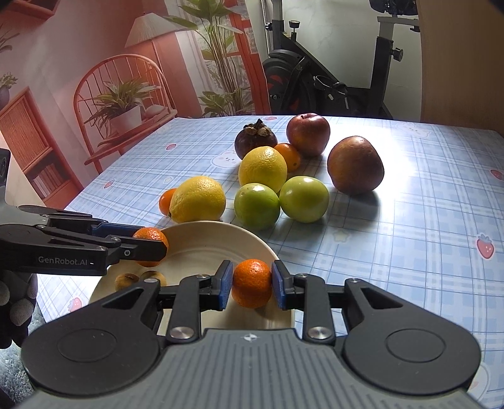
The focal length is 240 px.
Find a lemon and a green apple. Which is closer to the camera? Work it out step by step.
Lemon: at (263, 165), depth: about 25.2 cm
Green apple: at (303, 195), depth: about 21.5 cm
Compare the depths: 21.5 < 25.2
Closer to the camera: green apple
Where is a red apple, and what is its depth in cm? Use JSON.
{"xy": [308, 131], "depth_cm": 28.9}
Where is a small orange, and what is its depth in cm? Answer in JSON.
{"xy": [251, 290], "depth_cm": 13.5}
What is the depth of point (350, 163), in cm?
21.8
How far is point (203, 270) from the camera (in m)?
0.218
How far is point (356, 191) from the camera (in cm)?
22.9
